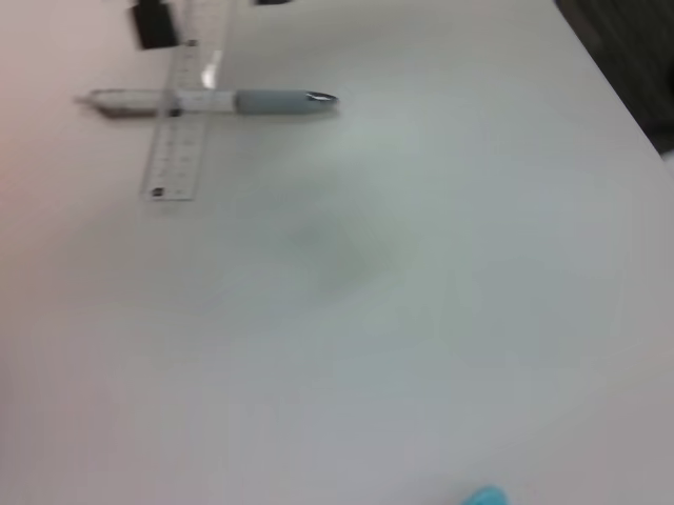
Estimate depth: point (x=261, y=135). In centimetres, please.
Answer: Approximately 35.1cm.
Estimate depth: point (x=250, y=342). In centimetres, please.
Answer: Approximately 31.3cm.
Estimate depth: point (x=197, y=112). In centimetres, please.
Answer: Approximately 36.0cm.
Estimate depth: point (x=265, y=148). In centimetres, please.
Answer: Approximately 34.8cm.
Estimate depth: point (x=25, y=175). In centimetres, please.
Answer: Approximately 36.0cm.
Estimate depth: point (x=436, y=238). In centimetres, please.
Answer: Approximately 31.9cm.
